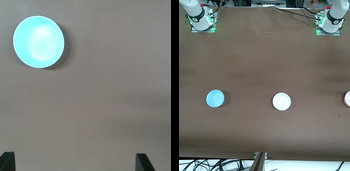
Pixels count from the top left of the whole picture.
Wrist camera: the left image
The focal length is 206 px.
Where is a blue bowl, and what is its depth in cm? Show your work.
Pixel: (39, 42)
Endpoints: (13, 42), (64, 42)
Span in pixels = 64 − 13 = 51 px
Actual span ≈ 12.2 cm
Distance = focal length × actual span / span in pixels = 206 × 12.2 / 51 = 49.3 cm
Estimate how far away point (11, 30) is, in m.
0.514
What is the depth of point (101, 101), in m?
0.546
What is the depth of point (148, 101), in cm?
54.4
